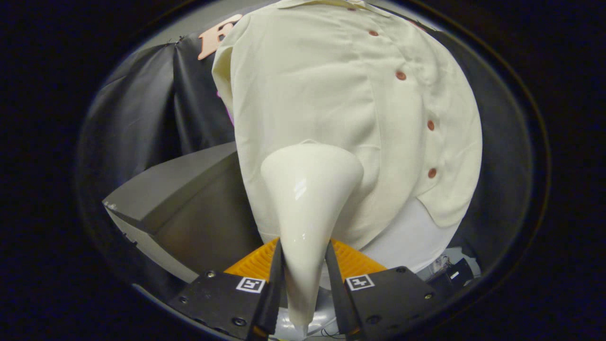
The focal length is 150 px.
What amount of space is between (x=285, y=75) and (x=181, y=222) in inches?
8.43

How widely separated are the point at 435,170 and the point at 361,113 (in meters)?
0.156

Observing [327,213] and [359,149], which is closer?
[327,213]

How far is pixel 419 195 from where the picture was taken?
19.3 cm

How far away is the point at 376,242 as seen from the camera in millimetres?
212

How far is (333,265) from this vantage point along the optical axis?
89 millimetres

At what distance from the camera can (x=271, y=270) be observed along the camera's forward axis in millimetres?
84

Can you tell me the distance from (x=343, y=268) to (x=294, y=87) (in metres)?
0.204

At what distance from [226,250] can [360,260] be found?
158mm

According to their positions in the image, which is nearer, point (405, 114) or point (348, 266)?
point (348, 266)

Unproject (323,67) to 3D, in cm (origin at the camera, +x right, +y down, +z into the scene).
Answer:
(2.0, -14.9, 13.9)

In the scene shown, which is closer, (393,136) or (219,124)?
(393,136)

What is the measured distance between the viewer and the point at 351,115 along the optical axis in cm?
15.8

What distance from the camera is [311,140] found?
0.557 feet

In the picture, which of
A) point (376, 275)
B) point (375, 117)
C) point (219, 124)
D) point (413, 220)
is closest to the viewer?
point (376, 275)

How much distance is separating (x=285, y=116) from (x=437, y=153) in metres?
0.225

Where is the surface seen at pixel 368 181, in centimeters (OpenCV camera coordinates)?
(7.4, 0.6, 17.6)

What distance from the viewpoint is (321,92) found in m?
0.152

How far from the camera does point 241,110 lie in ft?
0.528

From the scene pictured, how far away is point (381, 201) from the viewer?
184 mm

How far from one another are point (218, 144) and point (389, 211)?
60.0 cm

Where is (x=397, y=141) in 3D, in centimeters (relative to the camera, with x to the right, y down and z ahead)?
(11.3, -5.0, 16.3)

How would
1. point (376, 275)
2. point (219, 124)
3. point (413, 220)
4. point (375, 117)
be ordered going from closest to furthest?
point (376, 275) → point (375, 117) → point (413, 220) → point (219, 124)
